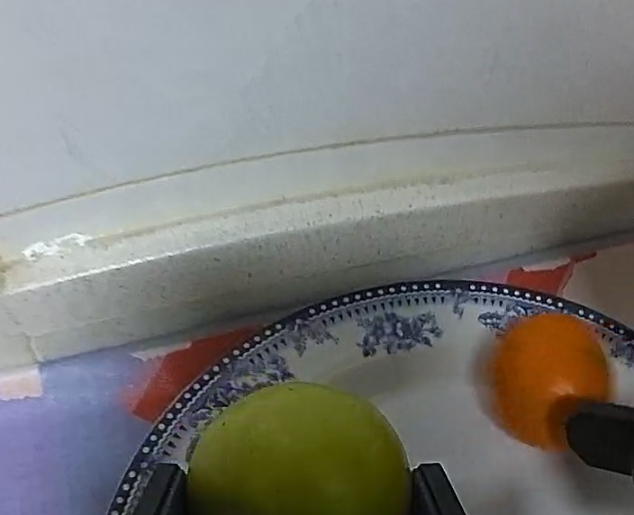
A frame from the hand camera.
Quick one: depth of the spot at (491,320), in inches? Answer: 7.5
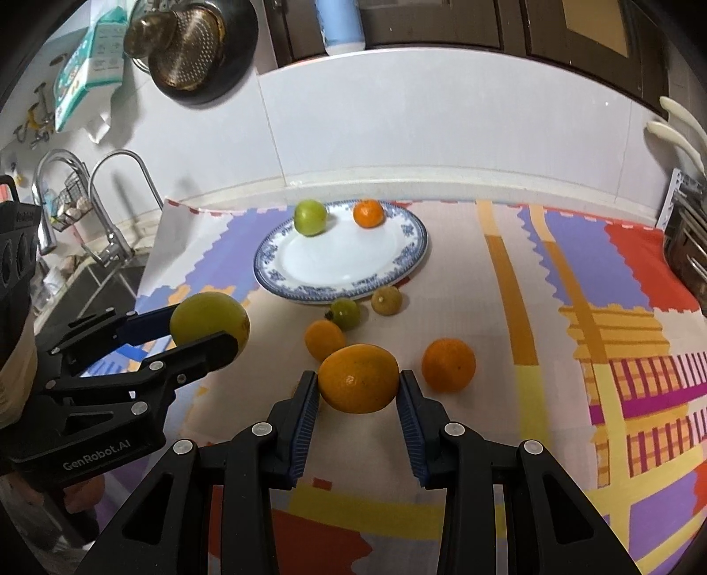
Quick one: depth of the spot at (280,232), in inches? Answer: 14.7
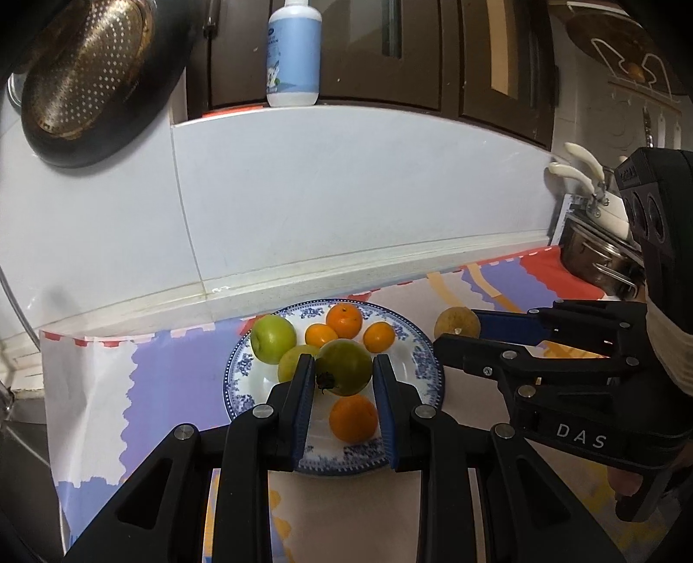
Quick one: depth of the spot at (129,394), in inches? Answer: 8.4
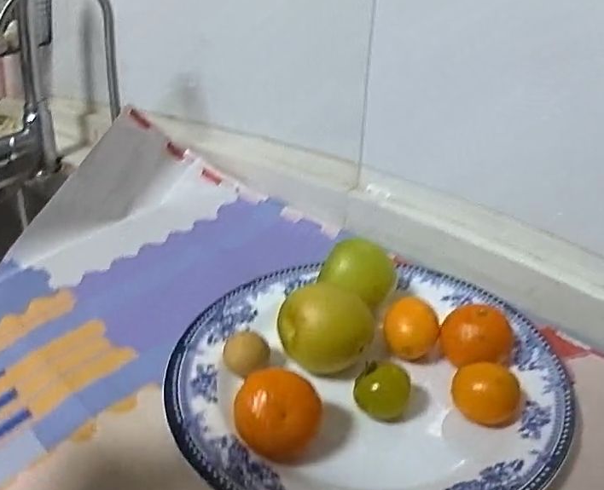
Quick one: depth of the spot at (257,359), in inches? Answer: 10.7
